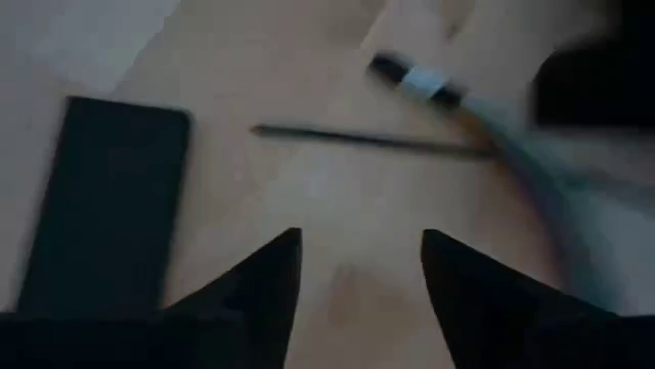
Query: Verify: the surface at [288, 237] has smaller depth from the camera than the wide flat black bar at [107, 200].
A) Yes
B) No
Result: A)
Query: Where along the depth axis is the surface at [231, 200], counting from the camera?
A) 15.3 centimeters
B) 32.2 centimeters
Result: A)
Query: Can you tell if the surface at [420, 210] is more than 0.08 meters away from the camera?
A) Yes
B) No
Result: A)
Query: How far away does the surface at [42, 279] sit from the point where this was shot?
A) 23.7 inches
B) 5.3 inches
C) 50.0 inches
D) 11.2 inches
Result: B)
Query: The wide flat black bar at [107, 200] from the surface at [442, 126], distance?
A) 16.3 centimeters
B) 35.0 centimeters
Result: A)
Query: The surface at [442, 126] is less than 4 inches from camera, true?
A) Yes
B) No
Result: B)
